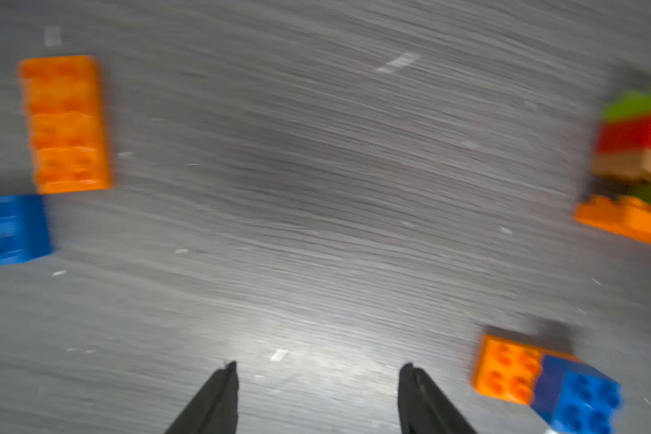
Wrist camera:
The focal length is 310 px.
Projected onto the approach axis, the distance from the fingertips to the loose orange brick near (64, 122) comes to 0.095 m.
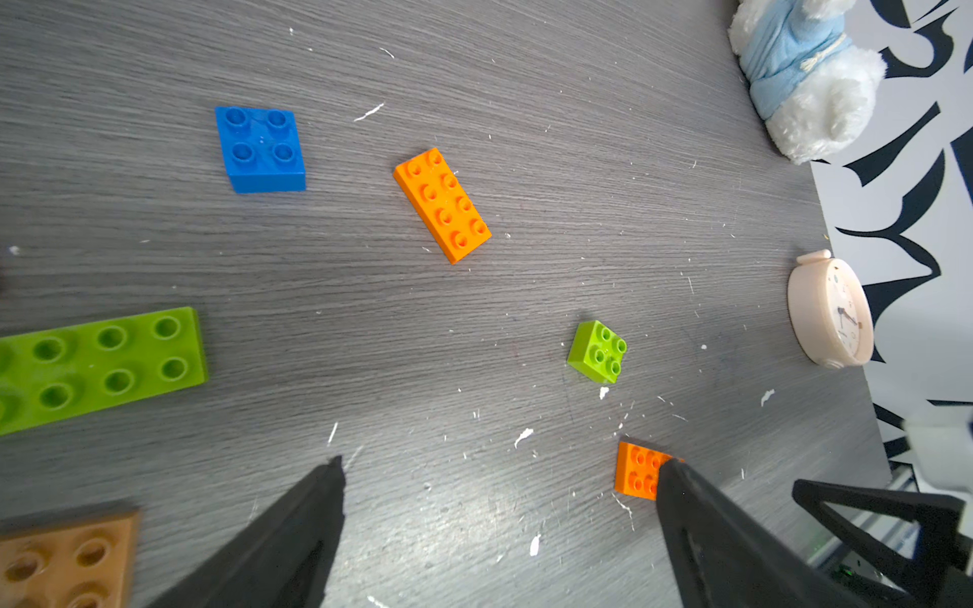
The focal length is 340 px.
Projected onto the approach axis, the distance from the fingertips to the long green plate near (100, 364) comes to 0.041 m.
